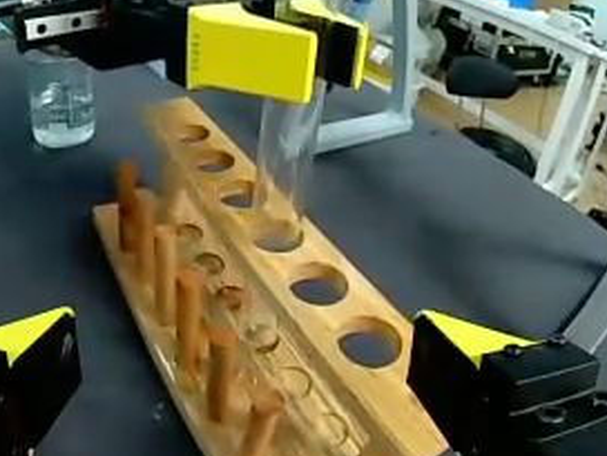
what is distance of the spot at pixel (x=485, y=361) to the camera
[1] 8 centimeters
[2] 2 centimeters
[3] 17 centimeters
[4] 4 centimeters
Answer:
1
is the spot at pixel (x=538, y=112) behind the spot at pixel (x=576, y=162) depth-wise
[1] No
[2] Yes
Answer:
2
the depth at the spot at pixel (x=420, y=25)?
[1] 142 centimeters
[2] 298 centimeters
Answer:
2
I need to know which is nearer the camera, the spot at pixel (x=16, y=443) or the spot at pixel (x=295, y=376).
[1] the spot at pixel (x=295, y=376)
[2] the spot at pixel (x=16, y=443)
Answer:
2
